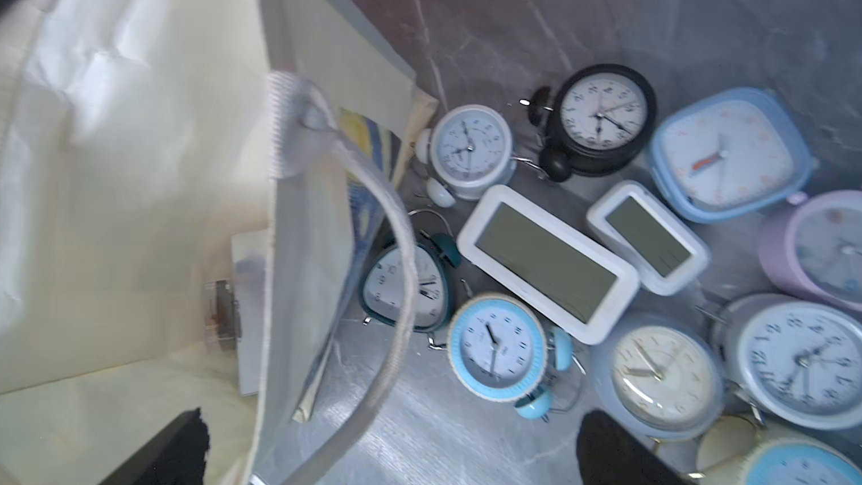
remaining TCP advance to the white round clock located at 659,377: 15 centimeters
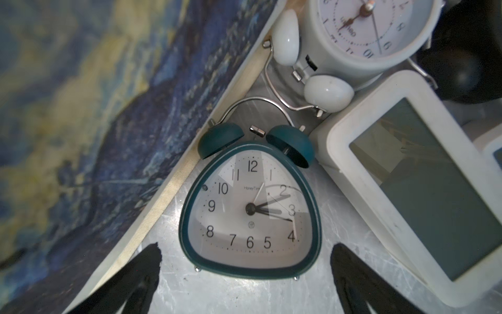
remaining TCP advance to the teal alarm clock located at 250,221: 2 centimeters
